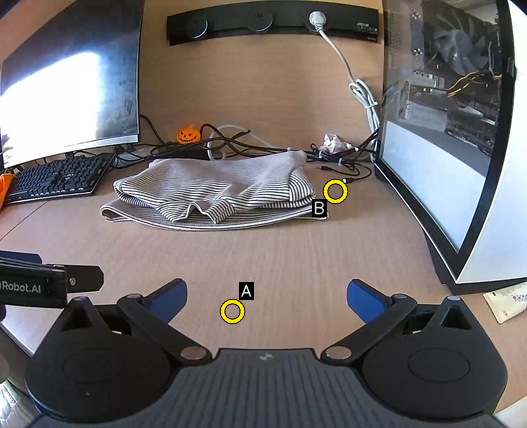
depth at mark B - 395 millimetres
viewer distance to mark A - 189 millimetres
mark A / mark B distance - 278 millimetres
